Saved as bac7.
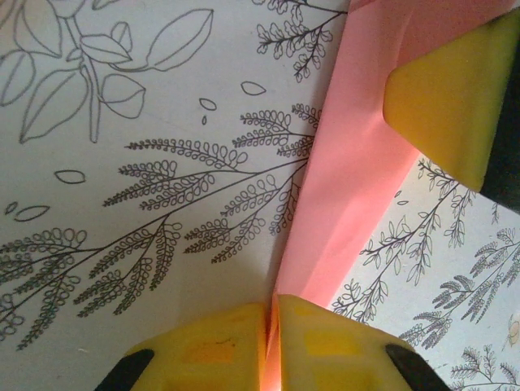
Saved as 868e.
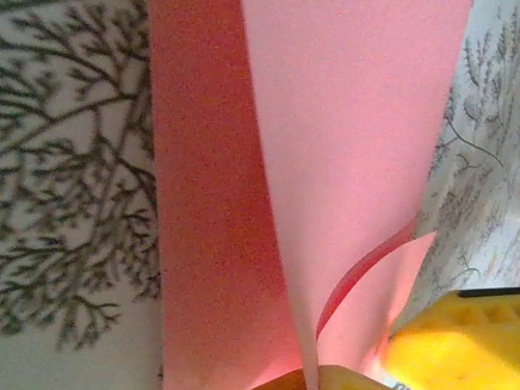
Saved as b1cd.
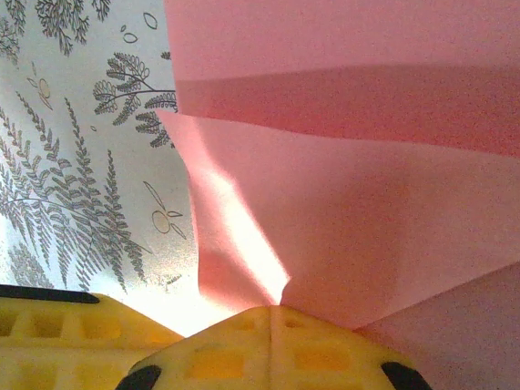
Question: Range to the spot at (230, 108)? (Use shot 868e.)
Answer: About 0.068 metres from the camera.

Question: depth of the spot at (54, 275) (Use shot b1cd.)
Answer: That's 0.197 metres.

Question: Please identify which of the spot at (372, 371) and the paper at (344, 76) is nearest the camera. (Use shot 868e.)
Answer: Going with the paper at (344, 76).

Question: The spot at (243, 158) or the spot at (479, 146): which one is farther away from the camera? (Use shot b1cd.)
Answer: Farther: the spot at (243, 158)

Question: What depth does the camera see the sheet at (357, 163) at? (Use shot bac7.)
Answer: Looks like 0.101 metres.

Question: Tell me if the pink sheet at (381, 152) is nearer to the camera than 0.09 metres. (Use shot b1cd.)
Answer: yes

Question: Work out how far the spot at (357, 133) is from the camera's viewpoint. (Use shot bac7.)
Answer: I'd estimate 0.099 metres.

